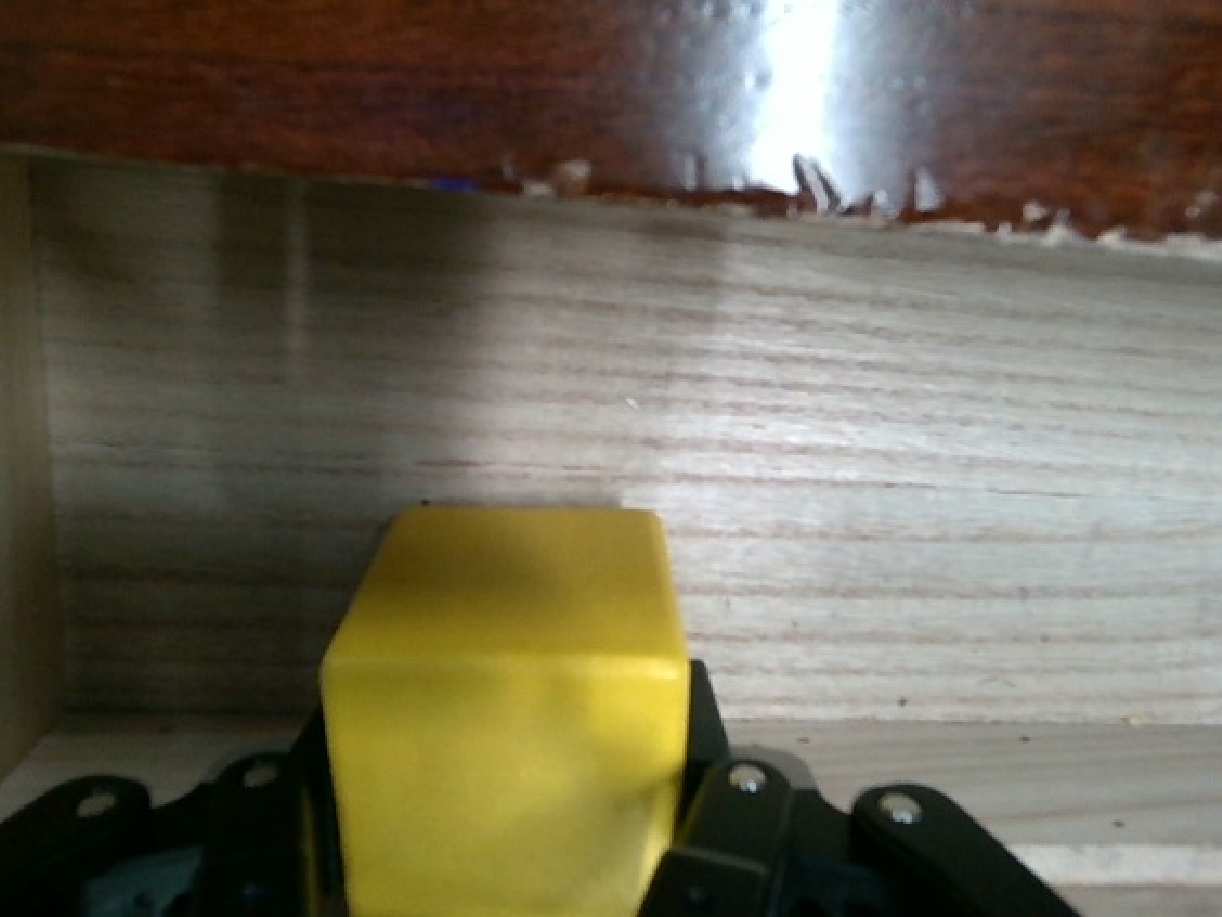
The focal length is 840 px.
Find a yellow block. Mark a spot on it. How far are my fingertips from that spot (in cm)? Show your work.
Where the fingertips would meet: pixel (533, 705), depth: about 16.4 cm
Yellow block: pixel (508, 662), depth: about 11.5 cm
Forward = object depth - fingertip depth = 11.5 - 16.4 = -4.9 cm
Right of the fingertips: about 0.0 cm
Down from the fingertips: about -2.4 cm
Total distance = sqrt(forward^2 + right^2 + down^2) = sqrt((-4.9)^2 + 0.0^2 + (-2.4)^2) = 5.5 cm
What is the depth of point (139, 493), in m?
0.164
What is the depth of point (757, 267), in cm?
16.9
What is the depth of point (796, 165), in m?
0.077
